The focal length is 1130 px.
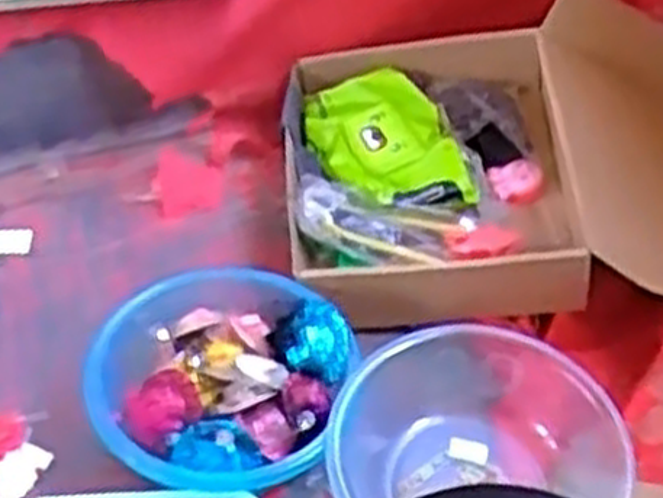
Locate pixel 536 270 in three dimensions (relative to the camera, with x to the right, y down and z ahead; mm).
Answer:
(185, 20, 1013)

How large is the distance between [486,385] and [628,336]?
0.497 feet

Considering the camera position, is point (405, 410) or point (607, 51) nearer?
point (405, 410)

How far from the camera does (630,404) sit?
3.217 ft

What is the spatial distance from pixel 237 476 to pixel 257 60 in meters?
0.478

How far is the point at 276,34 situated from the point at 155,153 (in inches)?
7.32

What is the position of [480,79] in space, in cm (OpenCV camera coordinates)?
(15.9, -18.1, 120.8)

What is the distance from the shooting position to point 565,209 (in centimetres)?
114.0

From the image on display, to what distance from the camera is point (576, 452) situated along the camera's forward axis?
92.5 cm

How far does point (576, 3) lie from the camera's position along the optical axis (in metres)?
1.205

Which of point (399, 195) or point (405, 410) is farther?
point (399, 195)

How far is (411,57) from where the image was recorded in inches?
47.50

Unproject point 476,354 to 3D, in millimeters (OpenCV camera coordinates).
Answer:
(124, 90, 957)

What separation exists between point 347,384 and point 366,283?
128 mm

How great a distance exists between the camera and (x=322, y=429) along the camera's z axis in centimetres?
90.5

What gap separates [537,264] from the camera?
101.2 centimetres

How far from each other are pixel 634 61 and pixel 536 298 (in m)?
0.354

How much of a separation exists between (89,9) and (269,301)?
1.104 feet

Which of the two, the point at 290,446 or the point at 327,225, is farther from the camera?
the point at 327,225

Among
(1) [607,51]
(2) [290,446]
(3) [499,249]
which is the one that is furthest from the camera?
(1) [607,51]

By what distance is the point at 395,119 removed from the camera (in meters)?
1.164

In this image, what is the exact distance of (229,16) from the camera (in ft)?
3.671

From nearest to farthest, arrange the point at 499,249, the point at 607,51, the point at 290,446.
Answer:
the point at 290,446
the point at 499,249
the point at 607,51
